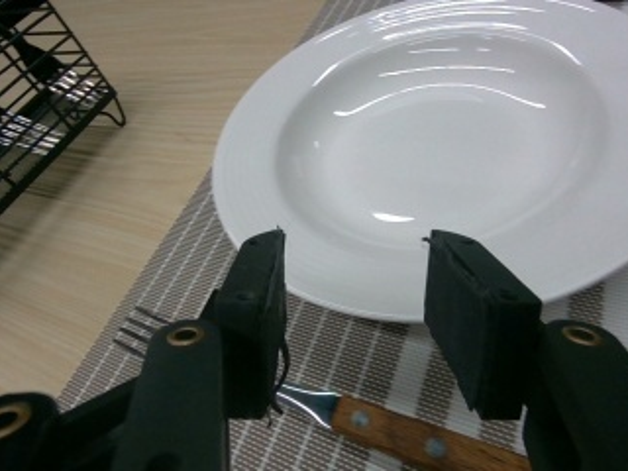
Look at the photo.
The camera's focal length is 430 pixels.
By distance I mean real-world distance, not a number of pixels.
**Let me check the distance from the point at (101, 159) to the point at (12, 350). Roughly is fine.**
~6 inches.

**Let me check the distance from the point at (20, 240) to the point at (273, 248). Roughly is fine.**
~11 inches.

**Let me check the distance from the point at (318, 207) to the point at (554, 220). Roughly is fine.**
~4 inches.

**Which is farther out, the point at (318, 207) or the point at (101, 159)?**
The point at (101, 159).

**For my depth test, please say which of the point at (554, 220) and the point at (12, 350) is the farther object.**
The point at (12, 350).

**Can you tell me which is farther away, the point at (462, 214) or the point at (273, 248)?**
The point at (462, 214).

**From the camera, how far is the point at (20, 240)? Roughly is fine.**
~12 inches.

